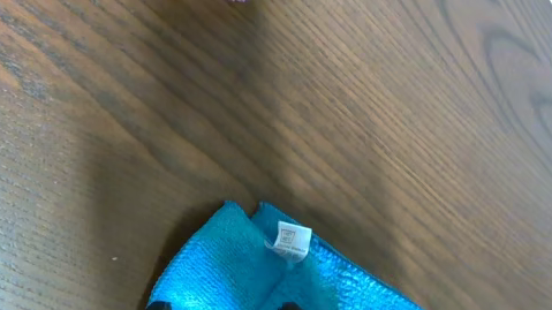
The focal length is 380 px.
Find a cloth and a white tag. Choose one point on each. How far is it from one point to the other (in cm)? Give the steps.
Cloth: pixel (226, 284), depth ~ 19.5 cm
White tag: pixel (290, 248), depth ~ 20.1 cm
Difference across the image ~ 3.9 cm
Depth difference = 20.1 - 19.5 = 0.6 cm
Straight-line distance = sqrt(difference across the image**2 + depth difference**2) = sqrt(3.9**2 + 0.6**2) = 3.9 cm
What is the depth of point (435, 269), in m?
0.314
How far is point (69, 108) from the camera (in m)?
0.179
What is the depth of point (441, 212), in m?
0.315
